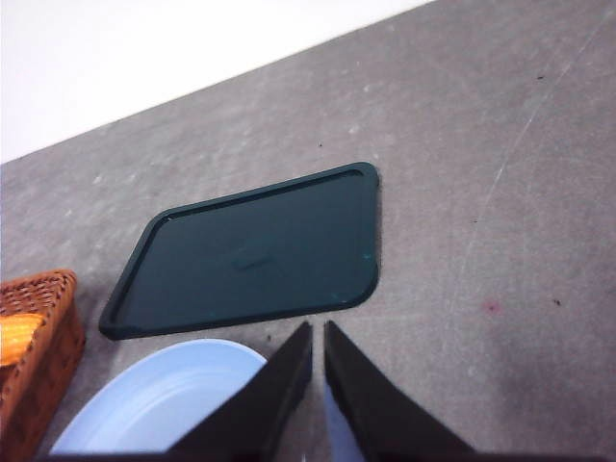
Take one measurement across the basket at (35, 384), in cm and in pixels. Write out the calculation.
Actual size ≈ 13.8 cm
Edges: (42, 272), (42, 437)
Apparent size = 437 − 272 = 165 px
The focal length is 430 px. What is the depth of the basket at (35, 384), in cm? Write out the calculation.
Distance = focal length × actual size / apparent size = 430 × 13.8 / 165 = 36.0 cm
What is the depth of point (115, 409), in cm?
32.0
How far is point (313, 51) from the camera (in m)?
0.675
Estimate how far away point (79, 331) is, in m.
0.388
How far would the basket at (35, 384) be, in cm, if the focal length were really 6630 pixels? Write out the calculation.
Distance = focal length × actual size / apparent size = 6630 × 13.8 / 165 = 554.5 cm
